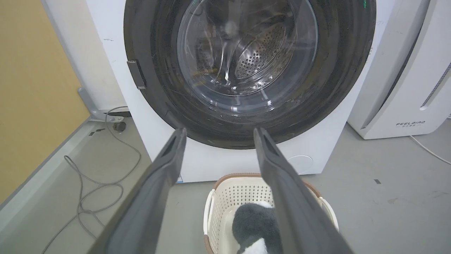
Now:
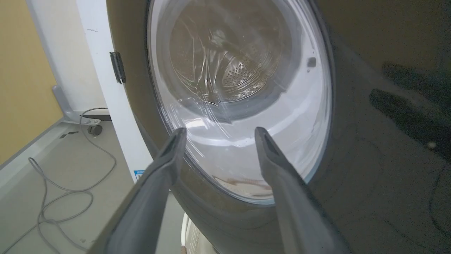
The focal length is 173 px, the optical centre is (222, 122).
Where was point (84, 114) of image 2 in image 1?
[108, 112]
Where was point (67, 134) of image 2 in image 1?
[95, 131]
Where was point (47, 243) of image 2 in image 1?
[86, 231]
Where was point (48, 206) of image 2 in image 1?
[84, 198]
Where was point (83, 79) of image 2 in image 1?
[104, 80]
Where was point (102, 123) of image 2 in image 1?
[125, 120]
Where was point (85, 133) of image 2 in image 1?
[111, 130]
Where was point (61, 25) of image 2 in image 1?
[79, 29]
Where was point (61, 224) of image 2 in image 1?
[97, 214]
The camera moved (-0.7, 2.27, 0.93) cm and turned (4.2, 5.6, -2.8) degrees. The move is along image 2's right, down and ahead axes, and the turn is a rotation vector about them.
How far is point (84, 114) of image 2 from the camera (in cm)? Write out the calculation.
In image 1: (108, 112)
Lens distortion: small
With the camera's turn undone = (108, 112) rotated by (-4.2, -5.6, 2.8) degrees = (83, 118)
Parallax in y = 118 - 114 = 4 px, too small to triangulate
Estimated depth ~ 95.0 cm
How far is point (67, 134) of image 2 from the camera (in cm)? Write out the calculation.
In image 1: (95, 131)
Lens distortion: too large to triangulate
Estimated depth ~ 91.2 cm
